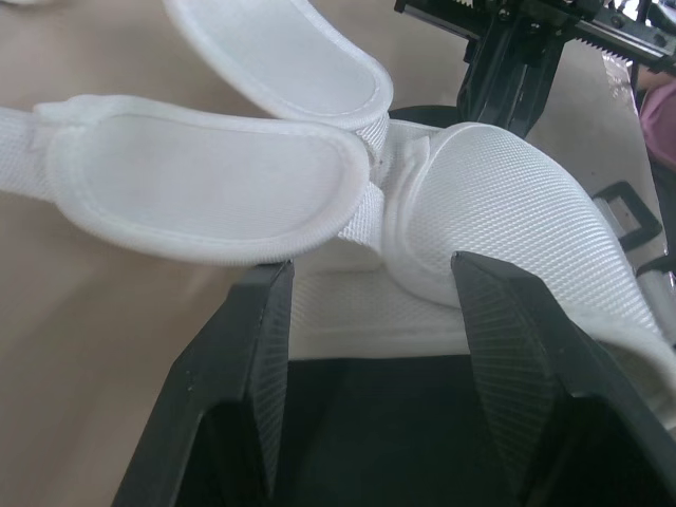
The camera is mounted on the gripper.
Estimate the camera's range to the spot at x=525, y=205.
12.2 centimeters
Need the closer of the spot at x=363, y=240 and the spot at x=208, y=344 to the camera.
the spot at x=208, y=344
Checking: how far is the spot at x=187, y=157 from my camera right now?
11.0 centimeters
